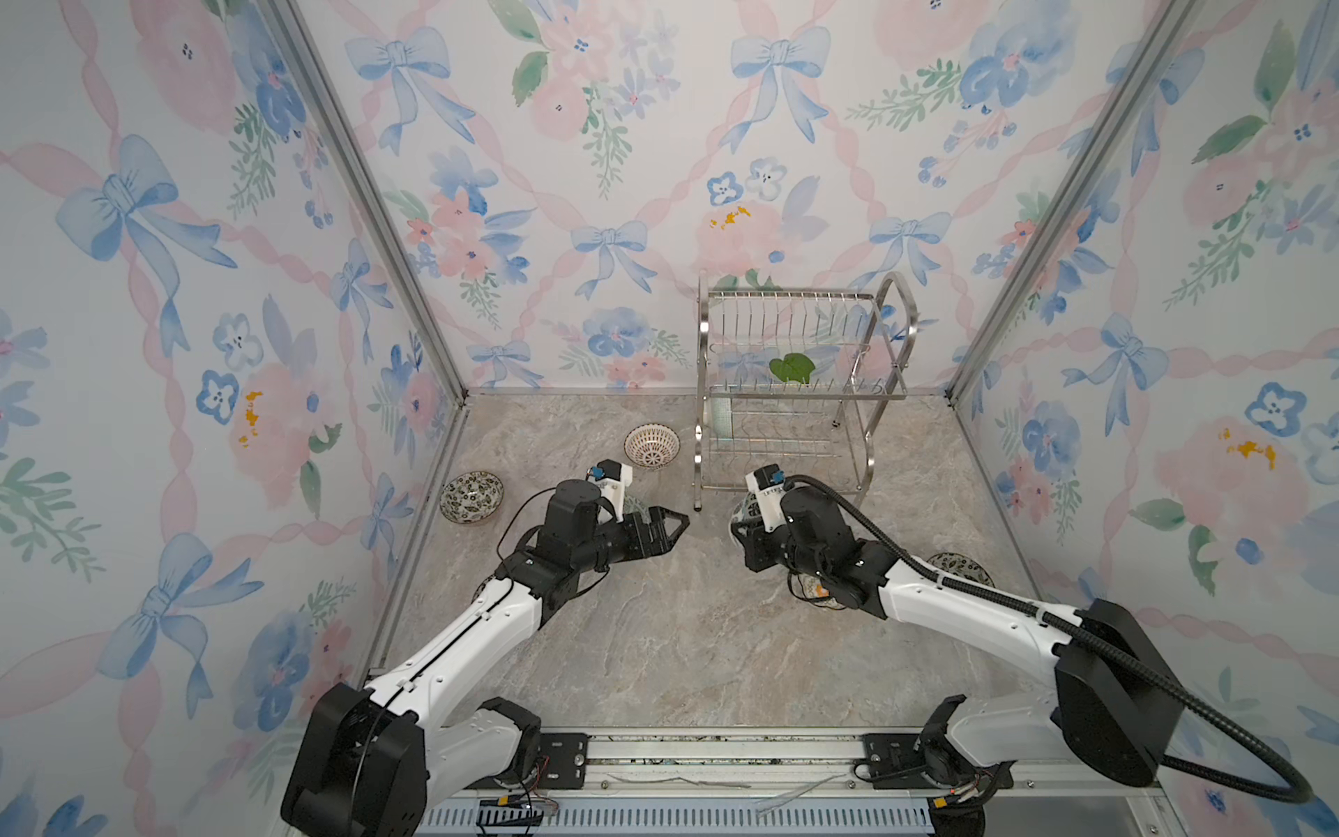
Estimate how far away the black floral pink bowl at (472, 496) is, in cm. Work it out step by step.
Endpoints: (448, 519), (495, 472)
Physical size ≈ 12.2 cm
Apparent size = √((495 - 448)² + (519 - 472)²) = 66 px
Focal length ≈ 520 px
Distance = focal length × physical size / apparent size = 520 × 12.2 / 66 = 96.1 cm
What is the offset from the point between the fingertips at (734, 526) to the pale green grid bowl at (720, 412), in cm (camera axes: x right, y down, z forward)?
-0.9, -19.8, 18.4
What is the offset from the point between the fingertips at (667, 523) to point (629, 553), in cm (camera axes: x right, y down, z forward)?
-5.1, 2.9, -8.7
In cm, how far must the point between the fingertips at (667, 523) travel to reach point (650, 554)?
10.5
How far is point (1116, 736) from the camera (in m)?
0.418
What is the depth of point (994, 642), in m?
0.500
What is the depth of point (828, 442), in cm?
114.9
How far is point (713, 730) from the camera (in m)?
0.786
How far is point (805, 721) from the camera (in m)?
0.793
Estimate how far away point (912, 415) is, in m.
1.194
